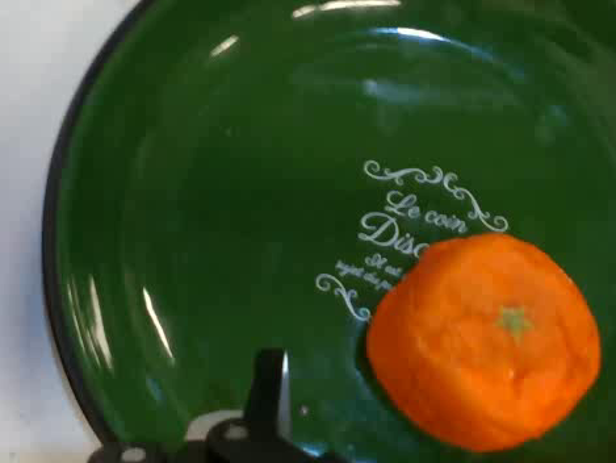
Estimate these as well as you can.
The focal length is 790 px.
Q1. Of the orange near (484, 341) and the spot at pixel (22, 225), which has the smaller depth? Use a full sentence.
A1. Between the orange near (484, 341) and the spot at pixel (22, 225), the one closer to the camera is the orange near (484, 341).

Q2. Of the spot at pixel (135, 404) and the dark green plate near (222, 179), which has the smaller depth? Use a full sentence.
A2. Between the spot at pixel (135, 404) and the dark green plate near (222, 179), the one closer to the camera is the spot at pixel (135, 404).

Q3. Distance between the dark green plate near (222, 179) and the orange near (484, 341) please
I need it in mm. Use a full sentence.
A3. The dark green plate near (222, 179) and the orange near (484, 341) are 103 millimetres apart.

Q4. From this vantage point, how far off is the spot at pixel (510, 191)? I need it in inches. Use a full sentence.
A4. Measured from the camera, the spot at pixel (510, 191) is 10.9 inches away.

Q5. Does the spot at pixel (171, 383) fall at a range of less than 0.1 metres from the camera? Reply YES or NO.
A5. NO

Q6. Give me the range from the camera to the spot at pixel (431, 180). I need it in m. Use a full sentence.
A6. The spot at pixel (431, 180) lies at roughly 0.275 metres from the camera.

